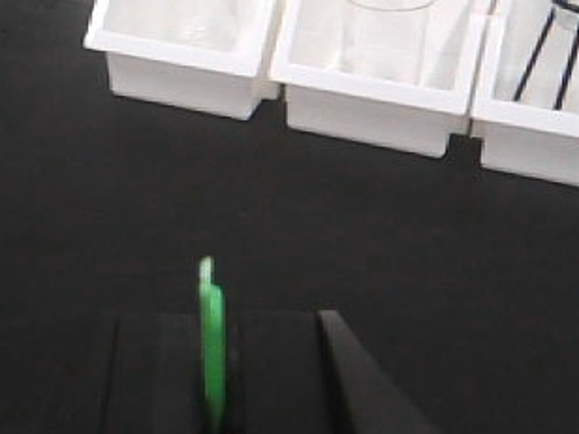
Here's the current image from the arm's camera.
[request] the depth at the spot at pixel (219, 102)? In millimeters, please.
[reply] ~778 millimeters.
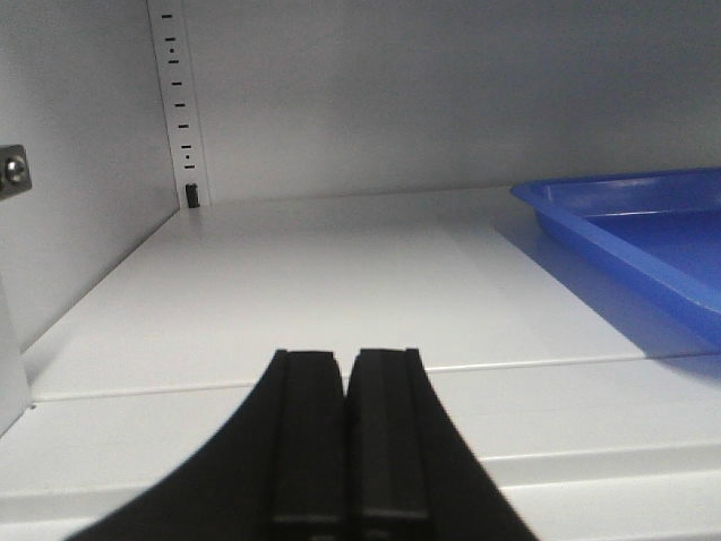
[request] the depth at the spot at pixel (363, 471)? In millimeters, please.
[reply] ~76 millimeters.
